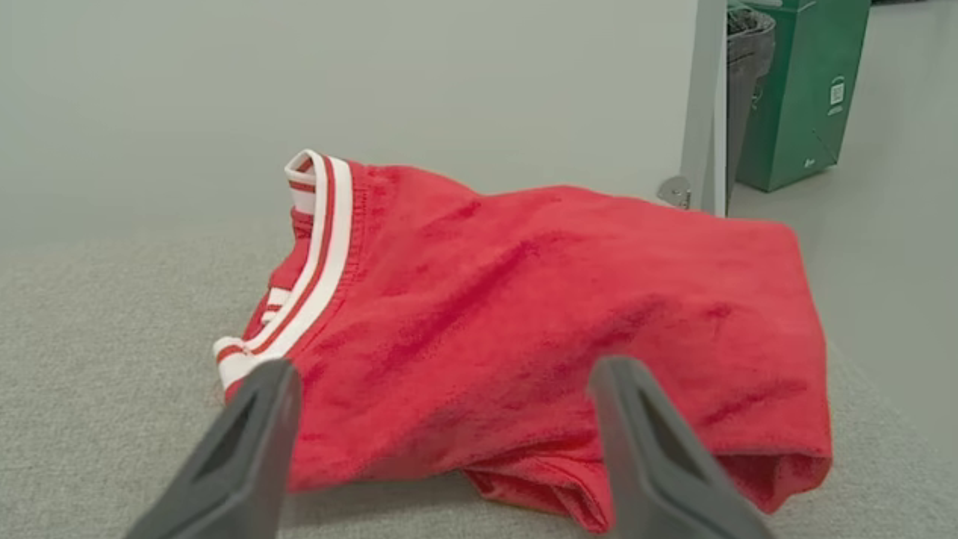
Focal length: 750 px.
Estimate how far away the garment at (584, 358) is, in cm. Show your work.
Real size ≈ 18.9 cm
Opposite edges: (254, 313), (825, 392)
Apparent size = √((825 − 254)² + (392 − 313)²) = 576 px
Distance from the camera = focal length × real size / apparent size = 750 × 18.9 / 576 = 24.6 cm
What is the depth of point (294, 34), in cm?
65.3
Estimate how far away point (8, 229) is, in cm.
73.8
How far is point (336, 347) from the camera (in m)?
0.24
